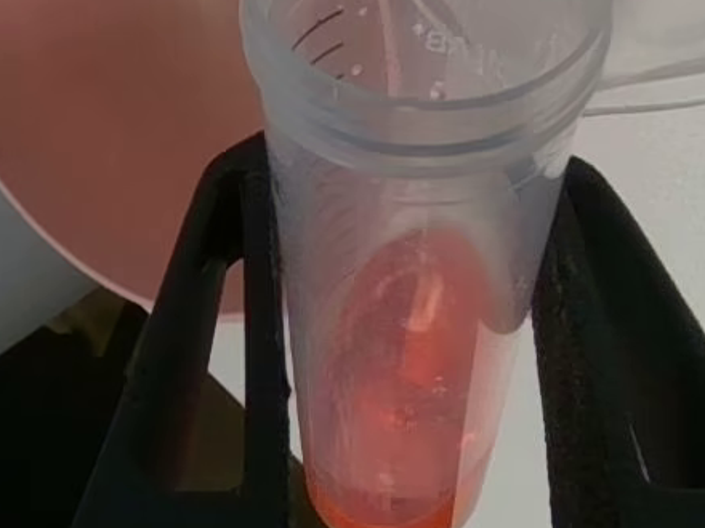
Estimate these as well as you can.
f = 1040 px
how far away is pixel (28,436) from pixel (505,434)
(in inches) 34.8 in
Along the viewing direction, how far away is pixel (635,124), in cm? 26.1 cm
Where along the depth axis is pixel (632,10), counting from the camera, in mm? 247 mm
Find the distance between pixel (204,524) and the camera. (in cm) 7.8 cm
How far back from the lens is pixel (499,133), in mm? 95 mm
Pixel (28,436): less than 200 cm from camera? yes
